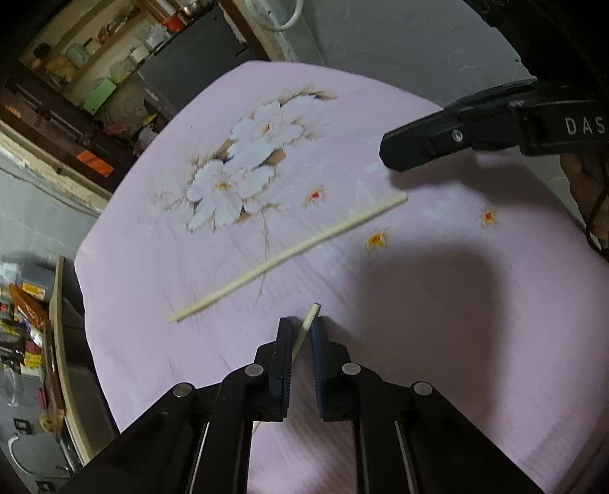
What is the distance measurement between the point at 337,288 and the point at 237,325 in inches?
2.95

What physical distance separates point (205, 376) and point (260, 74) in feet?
1.260

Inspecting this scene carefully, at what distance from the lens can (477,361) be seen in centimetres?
9.7

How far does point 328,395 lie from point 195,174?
10.06 inches

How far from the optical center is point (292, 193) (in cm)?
17.2

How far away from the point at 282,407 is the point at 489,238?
5.77 inches

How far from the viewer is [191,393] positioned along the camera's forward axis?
0.222 ft

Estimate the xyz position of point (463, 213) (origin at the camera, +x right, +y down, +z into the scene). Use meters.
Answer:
(0.103, -0.033, 0.121)

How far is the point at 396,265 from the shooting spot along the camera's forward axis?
13.0cm

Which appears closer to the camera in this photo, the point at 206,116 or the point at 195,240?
the point at 195,240

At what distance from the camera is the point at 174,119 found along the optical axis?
0.303 meters

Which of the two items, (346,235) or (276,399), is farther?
(346,235)

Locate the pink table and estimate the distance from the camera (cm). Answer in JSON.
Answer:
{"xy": [438, 304], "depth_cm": 11.5}

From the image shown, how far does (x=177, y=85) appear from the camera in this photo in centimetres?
63.0

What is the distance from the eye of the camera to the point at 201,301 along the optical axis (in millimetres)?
178

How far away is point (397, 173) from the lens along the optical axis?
0.145 metres

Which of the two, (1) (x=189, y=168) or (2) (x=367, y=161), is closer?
(2) (x=367, y=161)

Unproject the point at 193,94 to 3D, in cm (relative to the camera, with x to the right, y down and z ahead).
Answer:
(-44.9, -71.1, 70.5)
